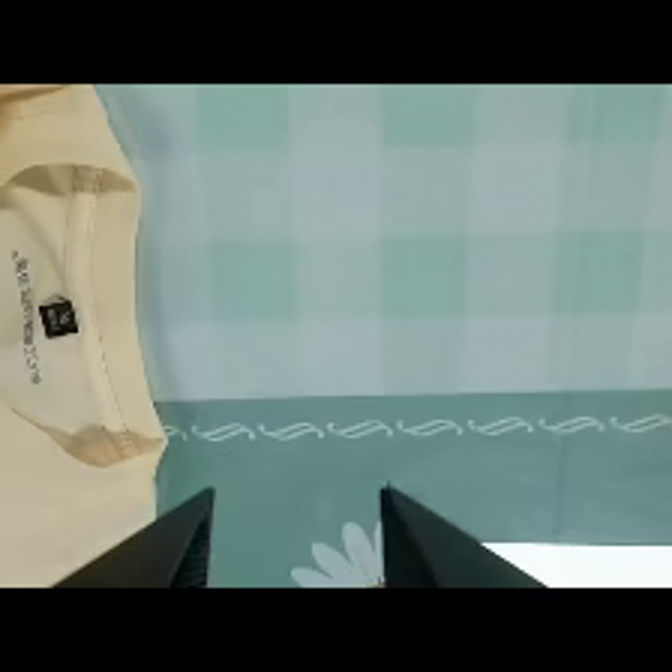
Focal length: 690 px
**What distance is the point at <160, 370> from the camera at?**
35.8 centimeters

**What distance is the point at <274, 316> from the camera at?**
34.7 centimeters

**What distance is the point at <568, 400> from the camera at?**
35.6 centimeters

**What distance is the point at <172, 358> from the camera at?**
35.5 centimeters

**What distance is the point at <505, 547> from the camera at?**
38.5 centimeters

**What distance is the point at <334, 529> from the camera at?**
38.2 centimeters

